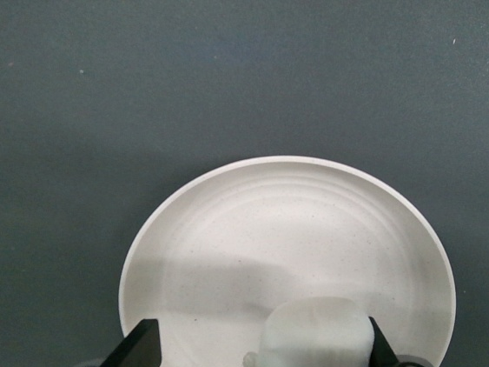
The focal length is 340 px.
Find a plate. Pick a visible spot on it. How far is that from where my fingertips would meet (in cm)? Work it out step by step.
Where the fingertips would meet: pixel (259, 339), depth ≈ 16.4 cm
Plate: pixel (261, 234), depth ≈ 21.2 cm
Forward = object depth - fingertip depth = 21.2 - 16.4 = 4.8 cm
Right of the fingertips ≈ -0.1 cm
Down from the fingertips ≈ -4.9 cm
Distance = √(forward² + right² + down²) = √(4.8² + (-0.1)² + (-4.9)²) = 6.9 cm
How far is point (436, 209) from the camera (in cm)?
20.7
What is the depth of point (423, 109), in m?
0.191
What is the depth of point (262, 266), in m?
0.218
